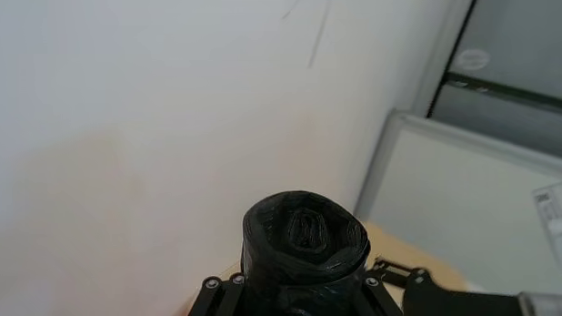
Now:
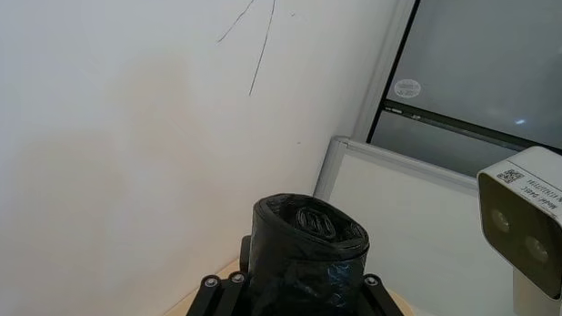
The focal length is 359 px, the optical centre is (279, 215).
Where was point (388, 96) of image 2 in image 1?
[452, 69]
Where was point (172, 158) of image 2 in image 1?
[242, 129]
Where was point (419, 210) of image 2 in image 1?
[480, 186]
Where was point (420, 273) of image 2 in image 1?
[478, 251]
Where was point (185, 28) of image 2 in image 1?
[256, 11]
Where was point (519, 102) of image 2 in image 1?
out of view
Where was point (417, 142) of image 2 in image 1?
[482, 116]
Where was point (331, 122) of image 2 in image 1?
[389, 96]
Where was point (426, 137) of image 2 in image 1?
[493, 110]
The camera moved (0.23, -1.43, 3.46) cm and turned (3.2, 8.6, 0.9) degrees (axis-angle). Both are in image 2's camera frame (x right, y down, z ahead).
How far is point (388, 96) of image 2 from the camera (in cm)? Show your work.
Same point in image 1: (452, 69)
Lens distortion: small
With the camera's turn undone = (452, 69) rotated by (-3.2, -8.6, -0.9) degrees = (385, 97)
Disparity in x = 385 − 388 = -3 px, too small to triangulate
Depth ≈ 118.5 cm
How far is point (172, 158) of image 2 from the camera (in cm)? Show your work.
Same point in image 1: (242, 129)
Lens distortion: small
With the camera's turn undone = (242, 129) rotated by (-3.2, -8.6, -0.9) degrees = (186, 149)
Disparity in x = 186 − 172 = 14 px
Pixels from centre = 186 − 279 = -93 px
Depth = (focal length × move right − pixels from centre × move ahead) ÷ disparity = (359 × 0.23 − (-93) × 3.46) ÷ 14 = (82.57 − (-321.78)) ÷ 14 = 404.35 ÷ 14 = 28.9 cm
